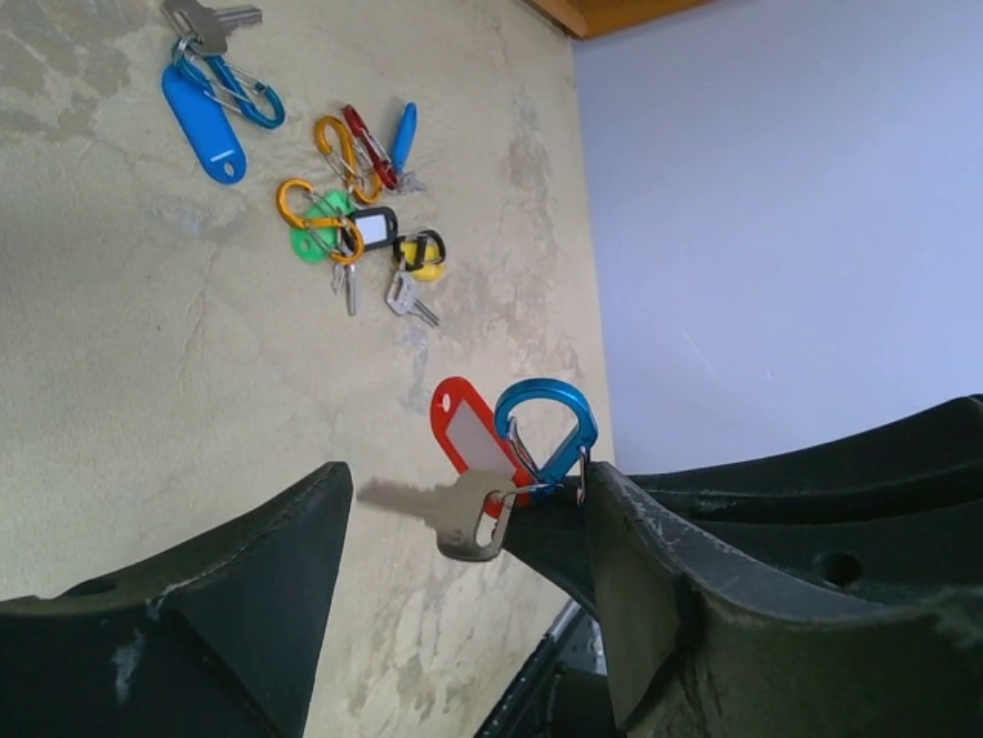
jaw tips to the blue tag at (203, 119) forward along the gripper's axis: 16.2 cm
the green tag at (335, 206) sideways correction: left: 7.4 cm
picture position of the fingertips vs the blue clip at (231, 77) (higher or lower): lower
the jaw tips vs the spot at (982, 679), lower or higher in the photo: higher
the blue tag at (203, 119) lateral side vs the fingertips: left
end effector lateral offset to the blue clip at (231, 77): left: 10.5 cm
